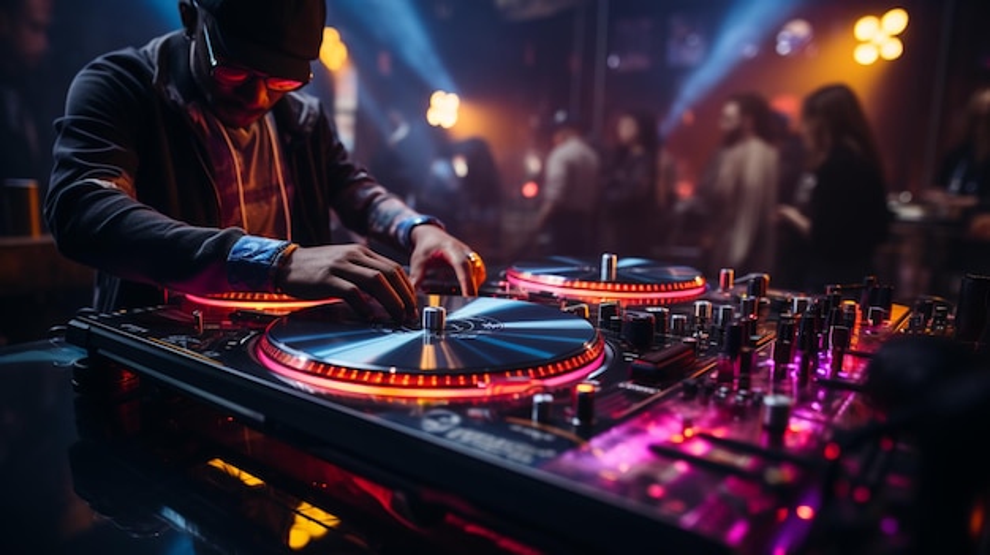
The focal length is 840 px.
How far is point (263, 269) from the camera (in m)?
0.951
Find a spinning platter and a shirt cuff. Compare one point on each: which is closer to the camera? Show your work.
Spinning platter: at (434, 350), depth ≈ 81.9 cm
Shirt cuff: at (255, 263), depth ≈ 95.4 cm
Depths: 81.9 < 95.4
Closer: spinning platter
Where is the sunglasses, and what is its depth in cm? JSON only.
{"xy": [244, 73], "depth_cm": 112.6}
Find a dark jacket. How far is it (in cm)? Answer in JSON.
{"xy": [171, 181], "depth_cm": 129.3}
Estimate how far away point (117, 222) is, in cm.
101.5
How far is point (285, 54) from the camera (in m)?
1.101
